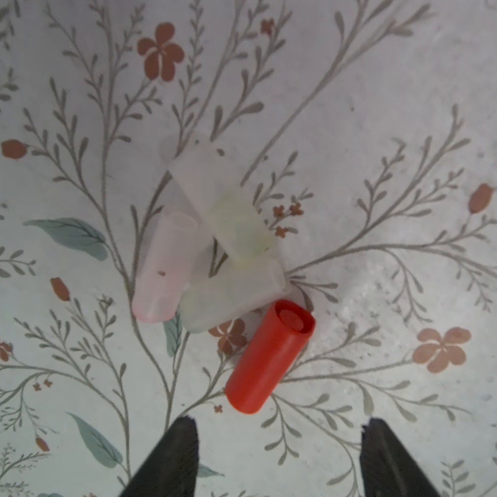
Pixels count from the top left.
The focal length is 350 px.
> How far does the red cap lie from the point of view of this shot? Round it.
~11 cm
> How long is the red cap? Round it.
~4 cm
